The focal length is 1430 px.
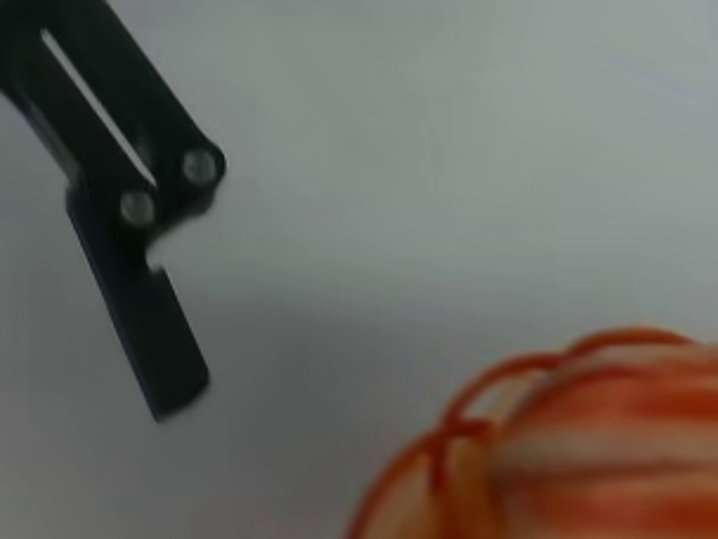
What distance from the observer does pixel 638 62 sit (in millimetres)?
363

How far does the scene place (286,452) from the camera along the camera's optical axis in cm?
32.0

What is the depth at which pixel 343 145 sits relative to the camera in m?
0.351

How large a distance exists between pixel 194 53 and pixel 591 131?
0.102 metres

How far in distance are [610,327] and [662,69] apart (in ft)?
0.242

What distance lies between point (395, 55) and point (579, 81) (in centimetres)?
4.8

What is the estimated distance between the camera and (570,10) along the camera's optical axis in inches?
14.55

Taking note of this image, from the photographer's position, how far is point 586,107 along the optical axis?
1.173 ft

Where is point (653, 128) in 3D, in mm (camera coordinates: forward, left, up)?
(356, -74, 35)

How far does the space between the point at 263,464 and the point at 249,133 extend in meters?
0.083

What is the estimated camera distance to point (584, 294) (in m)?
0.337

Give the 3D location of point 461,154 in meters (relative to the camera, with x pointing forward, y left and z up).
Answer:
(0.351, -0.025, 0.028)

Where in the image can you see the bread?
[669,533]

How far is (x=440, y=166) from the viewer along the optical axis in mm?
350

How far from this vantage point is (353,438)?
32.1 cm
